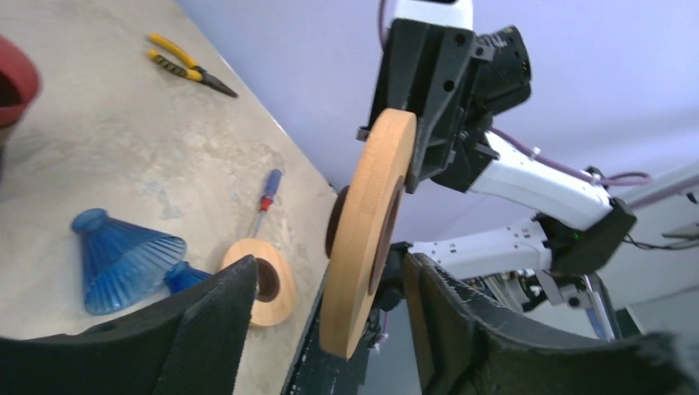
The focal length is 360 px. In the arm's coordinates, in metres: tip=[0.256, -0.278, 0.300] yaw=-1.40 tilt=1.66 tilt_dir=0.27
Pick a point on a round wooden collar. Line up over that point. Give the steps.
Round wooden collar: at (360, 234)
Where the gripper would land: (336, 258)
Offset right in the image ≈ -0.017 m (measured parallel to the ground, though from here the point appears right of the landing spot)
Offset up in the image ≈ -0.016 m (measured parallel to the ground, though from here the point appears above the landing spot)
Image right, in the arm's axes = (cos(yaw), sin(yaw)) = (cos(-1.40), sin(-1.40)) = (0.170, -0.985)
Image up, in the arm's axes = (-sin(yaw), cos(yaw)) = (0.985, 0.170)
Move = offset right × image right + offset up × image up = -0.017 × (0.170, -0.985) + (-0.016) × (0.985, 0.170) = (-0.019, 0.014) m
Goal = tip + move = (0.256, -0.278) + (-0.019, 0.014) = (0.237, -0.264) m
Length of the move = √((-0.019)² + 0.014²) = 0.024 m
Already lined up (within 0.02 m)? 0.024 ≥ 0.02, so no
